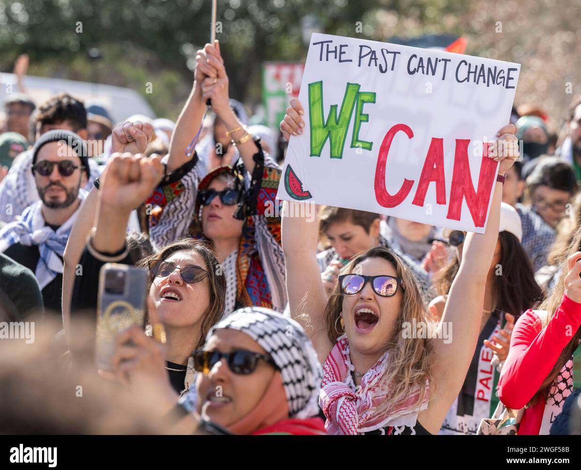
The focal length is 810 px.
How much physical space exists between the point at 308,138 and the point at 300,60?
2449 cm

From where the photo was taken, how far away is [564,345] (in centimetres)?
277

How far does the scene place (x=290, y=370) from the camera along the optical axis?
215 cm

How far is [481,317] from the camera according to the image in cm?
337

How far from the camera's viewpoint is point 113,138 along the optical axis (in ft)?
10.5

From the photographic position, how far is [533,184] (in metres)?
5.75

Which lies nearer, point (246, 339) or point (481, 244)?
point (246, 339)

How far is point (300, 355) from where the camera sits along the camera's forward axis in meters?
2.18

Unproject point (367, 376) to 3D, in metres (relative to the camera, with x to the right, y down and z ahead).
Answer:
(0.27, 0.49, 2.85)

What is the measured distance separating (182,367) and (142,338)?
1.22m

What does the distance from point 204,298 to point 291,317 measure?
35cm

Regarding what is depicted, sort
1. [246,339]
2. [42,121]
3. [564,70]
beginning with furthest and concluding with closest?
[564,70]
[42,121]
[246,339]

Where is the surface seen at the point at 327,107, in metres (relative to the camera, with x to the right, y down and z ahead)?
(0.15, -0.52, 3.33)

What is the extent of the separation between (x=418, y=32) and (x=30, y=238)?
63.6 feet

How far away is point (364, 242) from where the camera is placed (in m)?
4.27

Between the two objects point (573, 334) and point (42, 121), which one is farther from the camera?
point (42, 121)

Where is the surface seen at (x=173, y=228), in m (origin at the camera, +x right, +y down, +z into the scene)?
(-0.58, -0.03, 4.06)

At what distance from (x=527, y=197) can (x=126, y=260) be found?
4.10 m

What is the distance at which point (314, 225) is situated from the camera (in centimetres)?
328

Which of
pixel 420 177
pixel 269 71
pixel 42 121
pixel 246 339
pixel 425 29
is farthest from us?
pixel 425 29

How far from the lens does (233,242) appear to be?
13.4 ft

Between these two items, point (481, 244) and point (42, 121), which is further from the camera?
point (42, 121)
